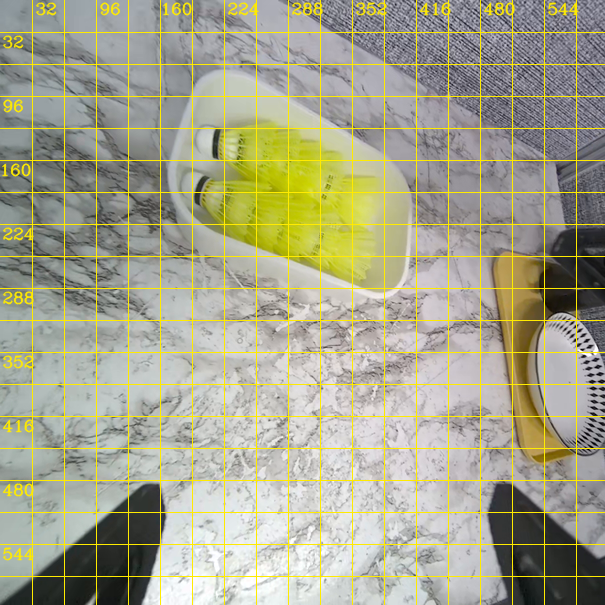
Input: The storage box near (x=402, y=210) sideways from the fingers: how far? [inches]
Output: Right by 3.7 inches.
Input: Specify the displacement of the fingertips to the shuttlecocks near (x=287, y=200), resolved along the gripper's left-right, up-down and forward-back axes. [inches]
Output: Left by 1.2 inches, up by 1.1 inches, forward by 11.1 inches.
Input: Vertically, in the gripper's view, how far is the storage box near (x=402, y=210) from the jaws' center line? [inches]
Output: Up by 0.4 inches.
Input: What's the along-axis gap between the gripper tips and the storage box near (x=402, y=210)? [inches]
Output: 12.6 inches.
